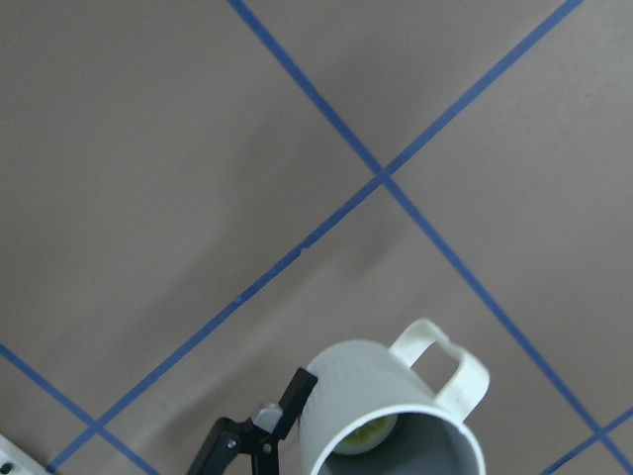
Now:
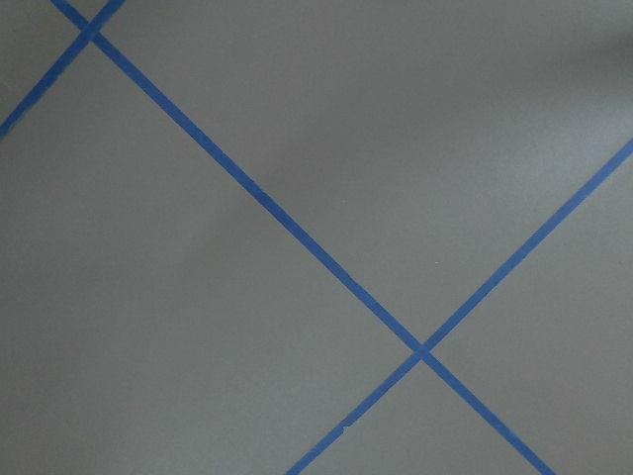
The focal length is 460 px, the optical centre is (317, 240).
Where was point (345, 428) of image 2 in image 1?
[303, 249]
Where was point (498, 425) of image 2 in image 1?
[452, 256]
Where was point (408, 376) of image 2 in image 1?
[368, 201]
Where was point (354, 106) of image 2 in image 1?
out of view
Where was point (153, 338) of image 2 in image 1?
[114, 145]
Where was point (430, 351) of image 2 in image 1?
[390, 176]
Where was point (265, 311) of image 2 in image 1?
[228, 122]
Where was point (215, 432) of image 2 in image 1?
[174, 247]
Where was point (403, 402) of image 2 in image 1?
[361, 227]
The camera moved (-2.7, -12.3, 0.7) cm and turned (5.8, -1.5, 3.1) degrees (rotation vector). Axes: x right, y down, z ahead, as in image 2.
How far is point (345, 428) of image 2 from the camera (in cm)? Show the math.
In image 1: (303, 249)
Lens distortion: small
Without the rotation = (303, 249) rotated by (-5.8, 1.5, -3.1) degrees = (317, 296)
Disparity in y = 296 − 428 = -132 px
Pixels from centre = 296 − 240 = 56 px
Depth = (focal length × move down − pixels from centre × move ahead) / disparity = (460 × (-12.3) − 56 × 0.7) / (-132) = (-5658 − 39.2) / (-132) = -5697.2 / (-132) = 43.2 cm
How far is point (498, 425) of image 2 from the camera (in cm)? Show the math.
In image 1: (452, 256)
Lens distortion: small
Without the rotation = (452, 256) rotated by (-5.8, 1.5, -3.1) degrees = (468, 295)
Disparity in y = 295 − 425 = -130 px
Pixels from centre = 295 − 240 = 55 px
Depth = (focal length × move down − pixels from centre × move ahead) / disparity = (460 × (-12.3) − 55 × 0.7) / (-130) = (-5658 − 38.5) / (-130) = -5696.5 / (-130) = 43.8 cm
